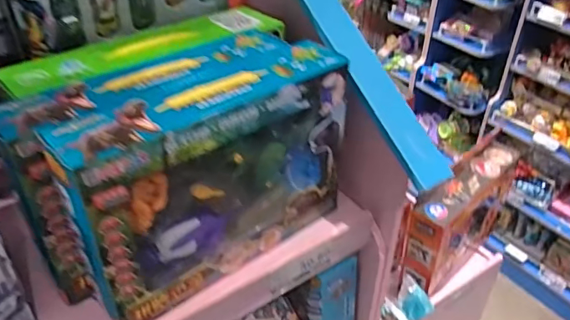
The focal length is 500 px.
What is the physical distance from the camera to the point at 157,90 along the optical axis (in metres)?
0.475

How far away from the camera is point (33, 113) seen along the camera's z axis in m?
0.441

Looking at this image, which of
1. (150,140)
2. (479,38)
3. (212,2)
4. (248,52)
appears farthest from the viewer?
(479,38)

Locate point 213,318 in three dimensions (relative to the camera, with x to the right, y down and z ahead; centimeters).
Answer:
(-7.8, 17.4, 54.9)

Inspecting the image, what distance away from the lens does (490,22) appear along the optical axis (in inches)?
79.03

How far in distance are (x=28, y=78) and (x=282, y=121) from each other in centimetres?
26.1

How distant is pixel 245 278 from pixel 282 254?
55 millimetres

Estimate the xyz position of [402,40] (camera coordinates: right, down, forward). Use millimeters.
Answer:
(572, -581, 2422)

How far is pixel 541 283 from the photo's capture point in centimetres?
197.6

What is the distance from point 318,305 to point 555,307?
167.1 cm

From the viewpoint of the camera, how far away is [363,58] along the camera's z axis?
614 mm

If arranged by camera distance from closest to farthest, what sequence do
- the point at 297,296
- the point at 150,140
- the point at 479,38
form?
the point at 150,140 → the point at 297,296 → the point at 479,38

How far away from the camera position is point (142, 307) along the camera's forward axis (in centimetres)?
49.6

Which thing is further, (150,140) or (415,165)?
(415,165)

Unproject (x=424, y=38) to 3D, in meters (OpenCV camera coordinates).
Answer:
(0.600, -0.519, 2.129)

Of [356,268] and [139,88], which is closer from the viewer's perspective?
[139,88]

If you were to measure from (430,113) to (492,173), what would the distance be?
1.390m

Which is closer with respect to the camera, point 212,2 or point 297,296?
point 212,2

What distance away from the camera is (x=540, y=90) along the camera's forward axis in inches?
72.73

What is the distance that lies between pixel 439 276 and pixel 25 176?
0.688 metres

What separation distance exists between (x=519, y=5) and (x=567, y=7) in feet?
0.772

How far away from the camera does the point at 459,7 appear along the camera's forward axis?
202.0 cm

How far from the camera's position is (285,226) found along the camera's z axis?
58.9cm
